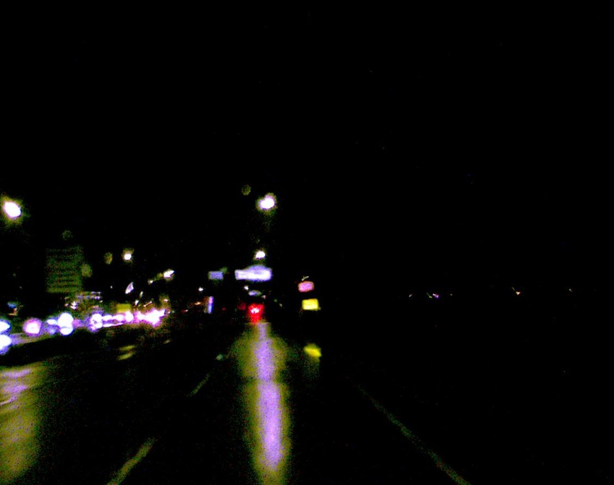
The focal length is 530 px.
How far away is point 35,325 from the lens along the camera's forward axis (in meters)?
20.8

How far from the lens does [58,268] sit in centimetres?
2147

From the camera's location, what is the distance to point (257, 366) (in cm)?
7204

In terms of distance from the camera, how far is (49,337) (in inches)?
827

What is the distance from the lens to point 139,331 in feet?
106

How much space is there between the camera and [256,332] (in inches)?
2870

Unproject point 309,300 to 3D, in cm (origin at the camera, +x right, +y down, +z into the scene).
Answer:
(6, 370, 3375)

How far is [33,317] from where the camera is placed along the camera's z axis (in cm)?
2089

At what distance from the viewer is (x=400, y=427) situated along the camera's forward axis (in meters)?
6.45

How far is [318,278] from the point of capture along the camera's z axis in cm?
3462
